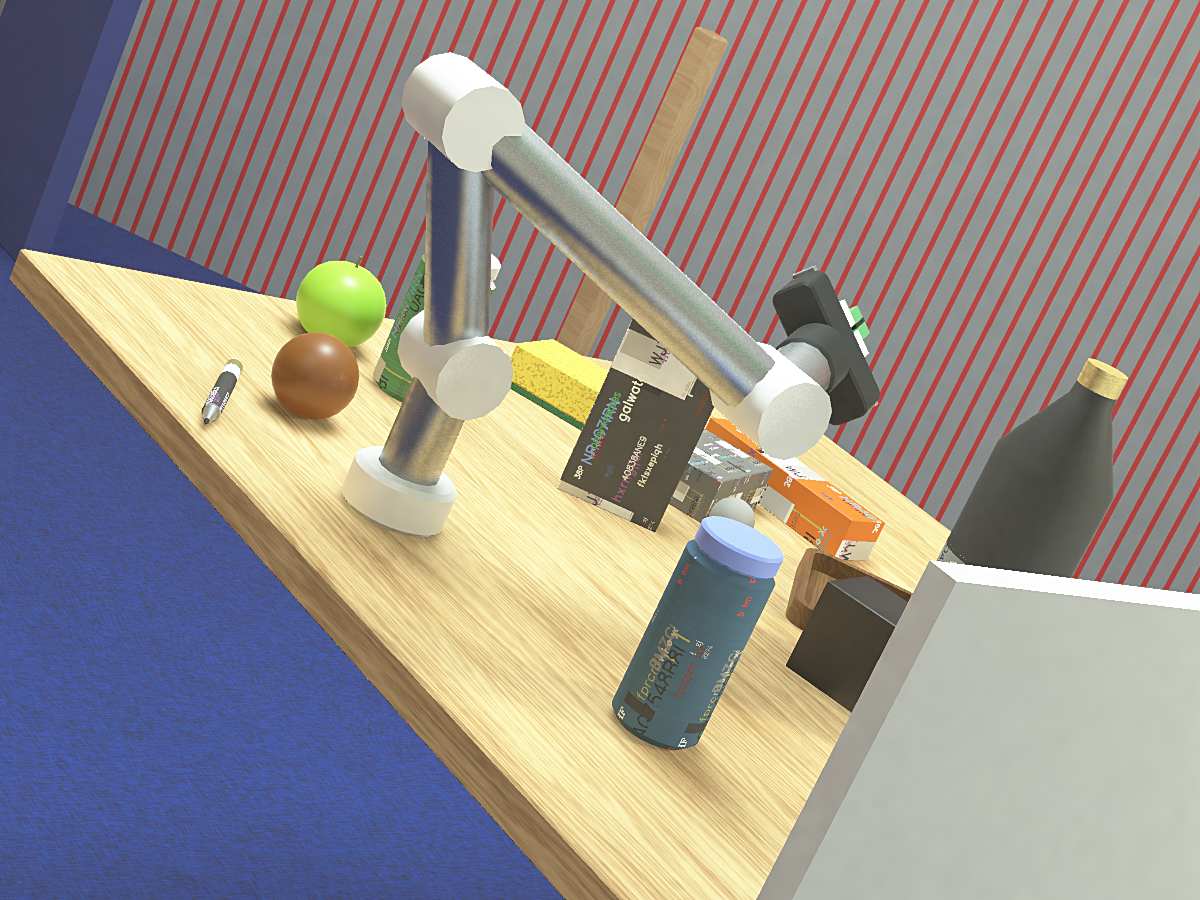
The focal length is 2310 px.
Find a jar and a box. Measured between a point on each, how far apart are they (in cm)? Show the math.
Jar: pixel (697, 633), depth ~ 145.3 cm
Box: pixel (846, 637), depth ~ 168.6 cm
Difference across the image ~ 12.0 cm
Depth difference = 168.6 - 145.3 = 23.3 cm
Distance = sqrt(difference across the image**2 + depth difference**2) = sqrt(12.0**2 + 23.3**2) = 26.2 cm
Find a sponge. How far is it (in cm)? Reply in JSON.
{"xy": [557, 379], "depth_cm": 204.7}
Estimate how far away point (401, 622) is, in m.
1.494
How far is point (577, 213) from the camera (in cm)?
154.2
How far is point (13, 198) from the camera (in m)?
4.107
